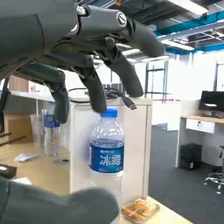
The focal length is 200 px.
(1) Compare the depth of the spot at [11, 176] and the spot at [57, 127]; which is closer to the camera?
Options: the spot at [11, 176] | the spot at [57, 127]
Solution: the spot at [11, 176]
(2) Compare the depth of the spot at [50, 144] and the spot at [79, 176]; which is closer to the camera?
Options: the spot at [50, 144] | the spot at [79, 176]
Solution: the spot at [79, 176]
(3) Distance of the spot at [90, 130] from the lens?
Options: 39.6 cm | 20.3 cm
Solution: 39.6 cm
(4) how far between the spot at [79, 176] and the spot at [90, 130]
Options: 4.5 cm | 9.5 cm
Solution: 9.5 cm
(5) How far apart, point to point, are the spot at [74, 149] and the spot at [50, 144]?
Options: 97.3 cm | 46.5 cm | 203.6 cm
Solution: 46.5 cm
